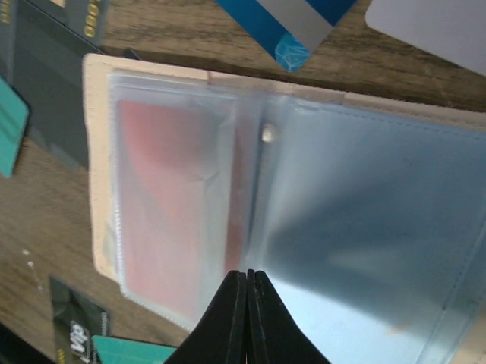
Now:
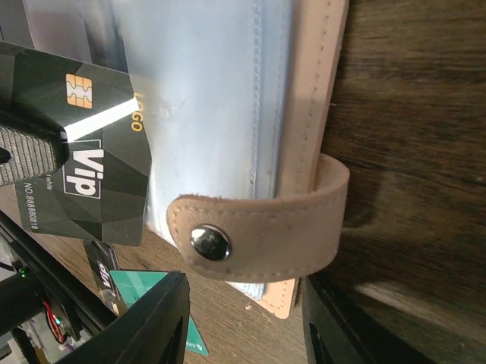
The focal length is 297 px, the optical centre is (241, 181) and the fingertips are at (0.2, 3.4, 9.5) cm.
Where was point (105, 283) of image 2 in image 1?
[75, 346]
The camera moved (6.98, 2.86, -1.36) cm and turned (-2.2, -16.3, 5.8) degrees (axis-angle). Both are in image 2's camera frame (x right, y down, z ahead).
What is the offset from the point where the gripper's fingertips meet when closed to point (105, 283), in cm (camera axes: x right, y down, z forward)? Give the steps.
Match in image 1: (75, 346)
Lens distortion: small
With the camera's turn undone = (75, 346) rotated by (2.2, 16.3, -5.8) degrees = (189, 326)
Shift in x = 189 - 105 = 84 px
Pixels from centre = 189 - 241 = -52 px
Depth = (focal length · move right - pixels from centre · move ahead) / shift = (297 · 6.98 - (-52) · (-1.36)) / 84 = (2073.06 - 70.72) / 84 = 2002.34 / 84 = 23.8 cm
Right of the camera = (x - centre x) · depth / focal length = (105 - 241) · 23.8 / 297 = -10.9 cm
Down from the camera = (y - centre y) · depth / focal length = (283 - 181) · 23.8 / 297 = 8.2 cm
From the fingertips = (right, down, depth) - fingertips = (-10.9, 8.2, 23.8) - (0.2, 3.4, 9.5) = (-11.1, 4.8, 14.3) cm
Between the fingers? no
